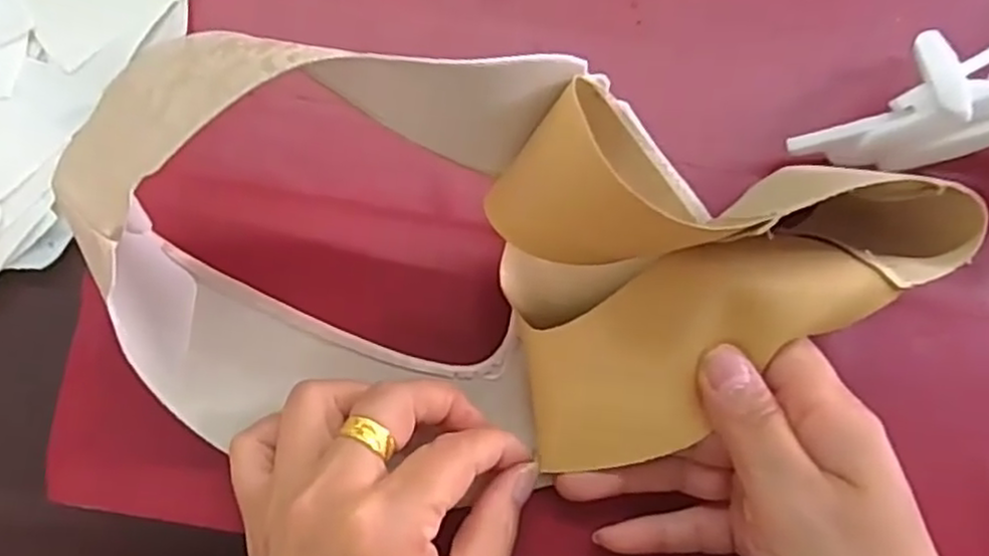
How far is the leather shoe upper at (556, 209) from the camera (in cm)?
24.7
